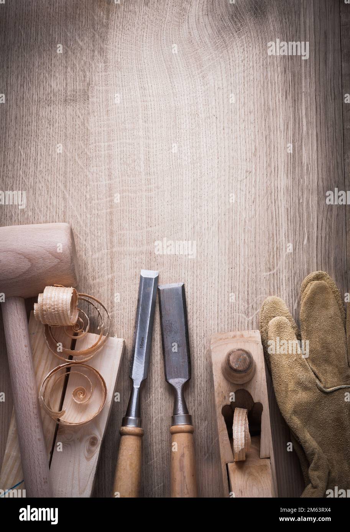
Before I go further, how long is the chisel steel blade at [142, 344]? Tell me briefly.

15.2 cm end to end.

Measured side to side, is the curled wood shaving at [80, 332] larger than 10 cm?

no

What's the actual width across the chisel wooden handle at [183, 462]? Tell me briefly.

Just about 2.2 cm.

